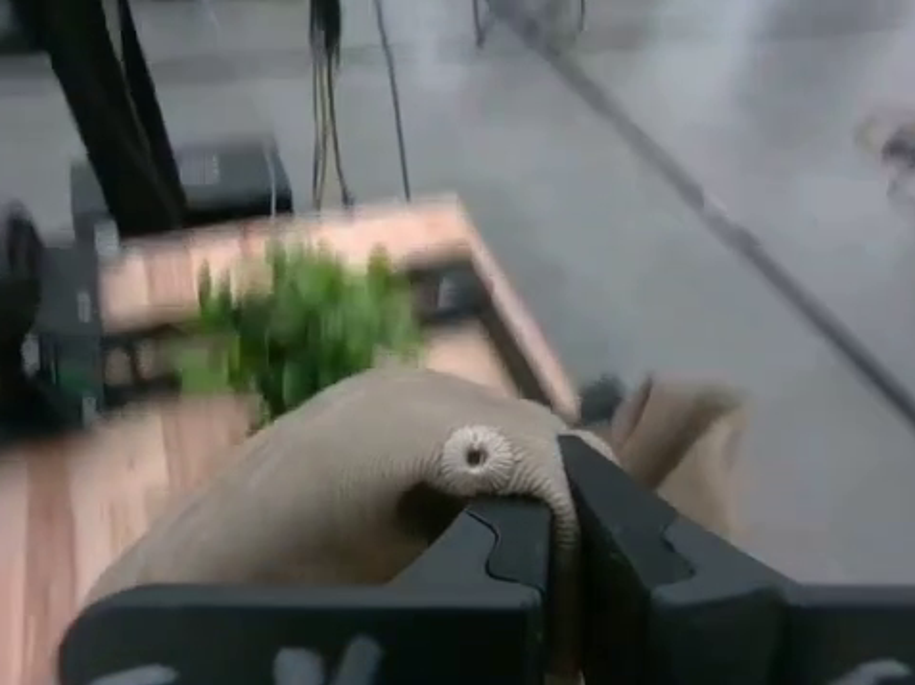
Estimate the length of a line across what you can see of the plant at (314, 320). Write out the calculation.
Actual size ≈ 14.6 cm
Opposite edges: (177, 364), (409, 291)
Size in pixels = √((409 - 177)² + (364 - 291)²) = 243 px
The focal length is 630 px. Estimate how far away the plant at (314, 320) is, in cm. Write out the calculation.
Depth = focal length · actual size / size in pixels = 630 · 14.6 / 243 = 37.9 cm
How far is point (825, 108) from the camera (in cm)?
294.2
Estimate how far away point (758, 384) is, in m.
1.75
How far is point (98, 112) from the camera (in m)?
0.80
